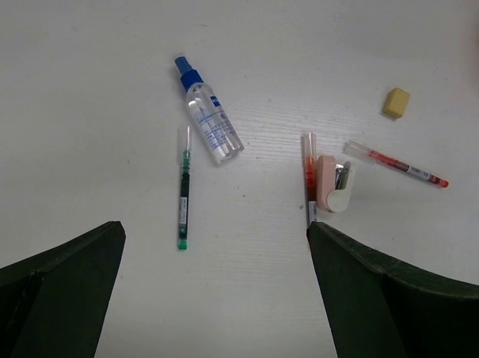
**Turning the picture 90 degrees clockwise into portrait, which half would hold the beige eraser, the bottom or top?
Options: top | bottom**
bottom

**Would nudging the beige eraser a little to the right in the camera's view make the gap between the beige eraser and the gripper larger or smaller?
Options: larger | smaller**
larger

